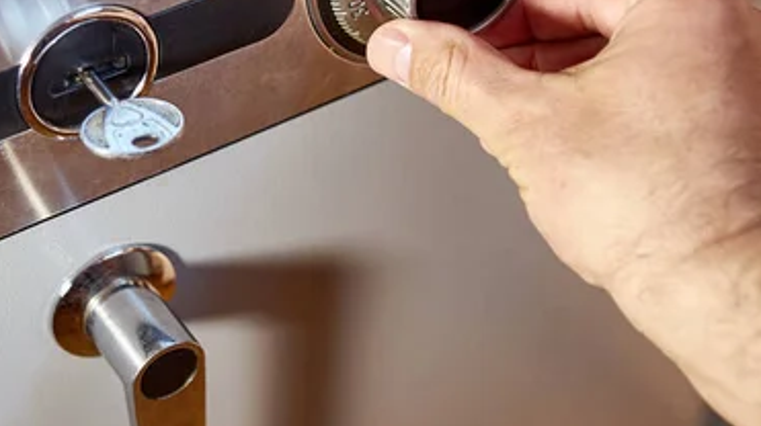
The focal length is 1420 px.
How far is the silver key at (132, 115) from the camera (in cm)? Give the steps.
Endpoints: (78, 78), (184, 121)
Real span ≈ 4.0 cm
Span in pixels = √((184 - 78)² + (121 - 78)²) = 114 px
Depth = focal length · real span / span in pixels = 1420 · 4.0 / 114 = 49.8 cm
